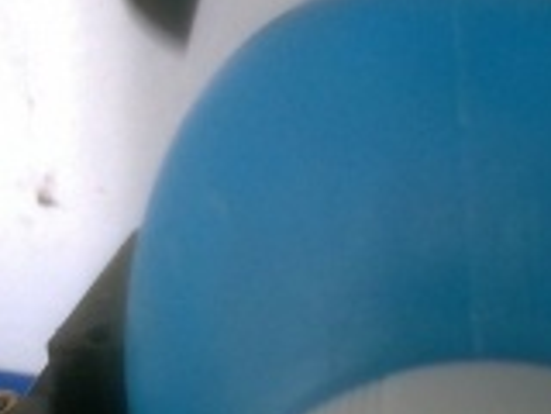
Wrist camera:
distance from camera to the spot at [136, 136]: 29.8 cm
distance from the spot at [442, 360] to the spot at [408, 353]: 0.3 cm
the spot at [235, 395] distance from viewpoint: 7.7 cm
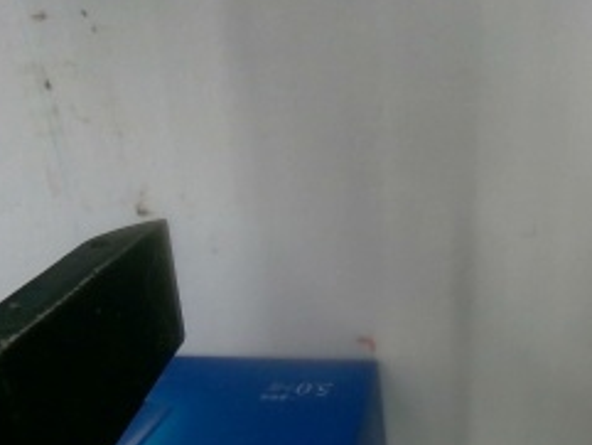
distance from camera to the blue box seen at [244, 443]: 23.4 cm
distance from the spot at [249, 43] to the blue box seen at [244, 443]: 17.8 cm
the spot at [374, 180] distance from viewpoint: 25.4 cm
